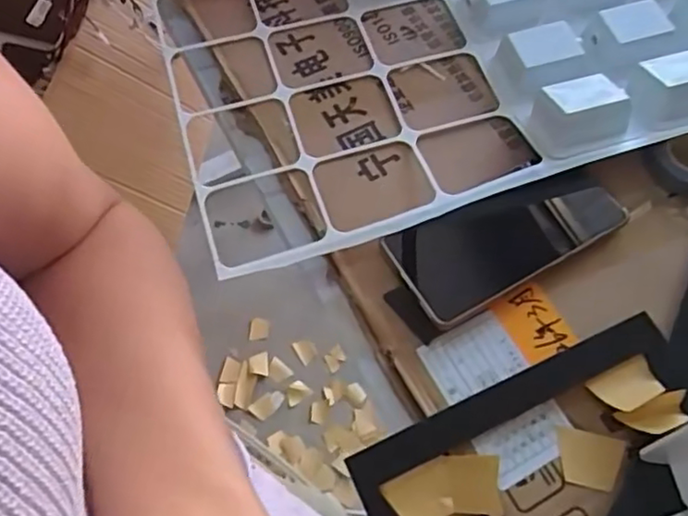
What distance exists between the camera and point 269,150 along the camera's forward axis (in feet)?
1.584

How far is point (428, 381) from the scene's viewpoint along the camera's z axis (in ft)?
1.353

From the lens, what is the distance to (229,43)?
520mm

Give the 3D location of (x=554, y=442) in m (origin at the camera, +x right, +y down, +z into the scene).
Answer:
(0.128, 0.111, 0.396)

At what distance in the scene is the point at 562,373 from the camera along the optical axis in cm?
40.7

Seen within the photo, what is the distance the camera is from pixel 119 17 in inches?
26.85

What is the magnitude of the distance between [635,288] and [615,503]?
144 mm

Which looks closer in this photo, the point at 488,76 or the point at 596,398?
the point at 596,398

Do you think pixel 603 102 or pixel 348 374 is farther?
pixel 348 374

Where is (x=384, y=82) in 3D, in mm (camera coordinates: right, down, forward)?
(33, -143, 503)

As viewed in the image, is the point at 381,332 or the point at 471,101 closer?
the point at 381,332

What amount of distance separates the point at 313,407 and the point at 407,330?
0.626 m

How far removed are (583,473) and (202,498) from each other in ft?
0.840

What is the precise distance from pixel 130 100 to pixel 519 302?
1.780 ft

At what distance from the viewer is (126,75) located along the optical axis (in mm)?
731

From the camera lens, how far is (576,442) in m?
0.397

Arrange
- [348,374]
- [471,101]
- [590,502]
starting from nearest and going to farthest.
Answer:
[590,502] → [471,101] → [348,374]

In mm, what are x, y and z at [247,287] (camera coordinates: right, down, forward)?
(-163, 48, 1067)

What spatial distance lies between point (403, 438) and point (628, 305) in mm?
185

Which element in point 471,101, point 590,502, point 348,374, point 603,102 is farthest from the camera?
point 348,374

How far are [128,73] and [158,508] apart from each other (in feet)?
2.030

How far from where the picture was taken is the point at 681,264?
44.6 cm

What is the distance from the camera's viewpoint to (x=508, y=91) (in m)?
0.497
